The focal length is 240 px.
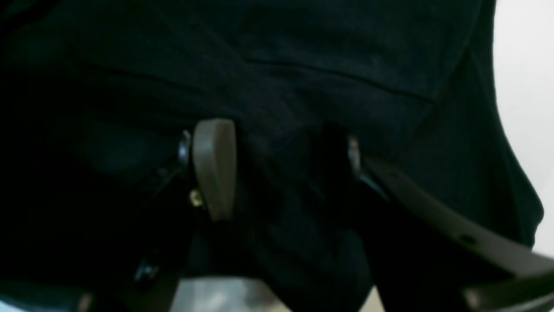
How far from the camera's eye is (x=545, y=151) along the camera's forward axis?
0.426 ft

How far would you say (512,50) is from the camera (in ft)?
0.41

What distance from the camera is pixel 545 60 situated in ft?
0.41

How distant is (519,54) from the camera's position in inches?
4.90

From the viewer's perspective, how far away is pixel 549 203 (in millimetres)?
130

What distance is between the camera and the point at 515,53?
0.12 m

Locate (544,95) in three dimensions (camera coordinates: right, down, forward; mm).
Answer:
(146, -34, 127)

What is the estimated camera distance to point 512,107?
0.13 m

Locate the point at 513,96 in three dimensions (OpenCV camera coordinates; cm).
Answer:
(12.7, -3.2, 12.6)

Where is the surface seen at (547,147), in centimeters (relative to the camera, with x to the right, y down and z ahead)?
(15.1, -0.5, 13.0)

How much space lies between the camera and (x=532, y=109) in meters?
0.13

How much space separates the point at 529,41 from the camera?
12.4 cm

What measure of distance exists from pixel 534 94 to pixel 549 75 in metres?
0.01
